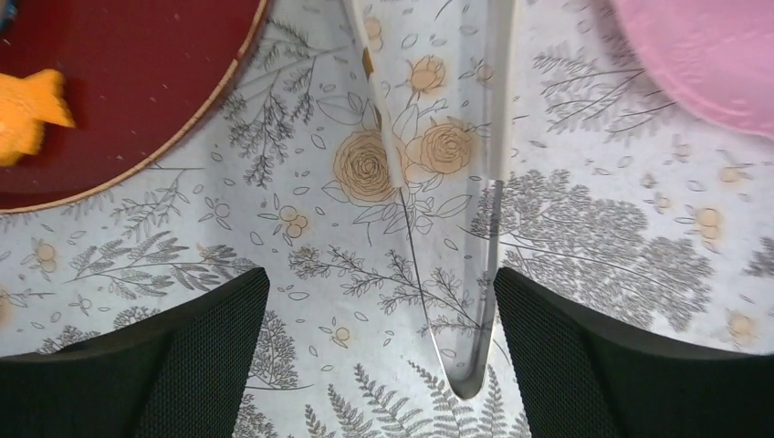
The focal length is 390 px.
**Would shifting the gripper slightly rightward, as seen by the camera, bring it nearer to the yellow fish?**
No

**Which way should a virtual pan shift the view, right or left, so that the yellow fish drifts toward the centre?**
Left

